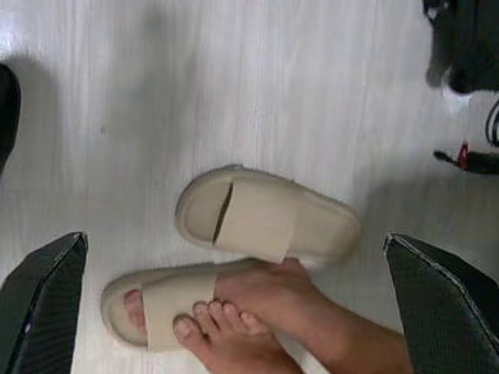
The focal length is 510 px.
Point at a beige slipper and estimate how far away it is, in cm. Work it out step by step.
Location: (254, 213)
Opposite edges: (182, 196), (358, 238)
Span in the image = sqrt((358 - 182)^2 + (238 - 196)^2) = 181 px
True span ≈ 22.7 cm
Depth = focal length * true span / span in the image = 510 * 22.7 / 181 = 64.0 cm
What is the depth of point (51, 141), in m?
0.583
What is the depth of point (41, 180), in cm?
58.8
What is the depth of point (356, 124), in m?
0.647
